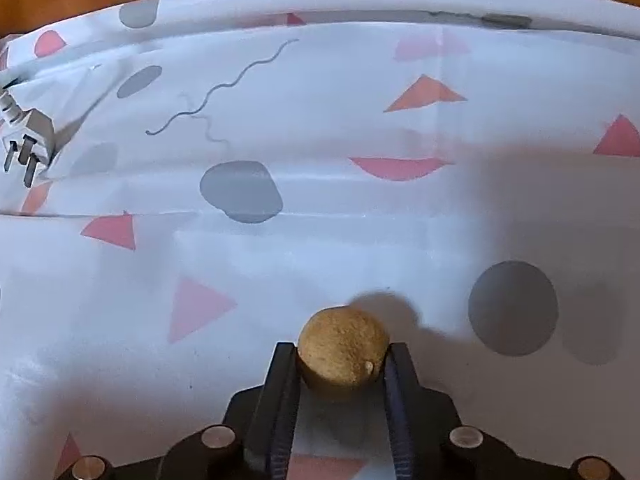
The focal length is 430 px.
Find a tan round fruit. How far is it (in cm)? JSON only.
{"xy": [342, 345], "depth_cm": 11.1}
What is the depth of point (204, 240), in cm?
15.4
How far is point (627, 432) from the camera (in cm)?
10.5
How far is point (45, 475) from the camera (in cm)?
11.1
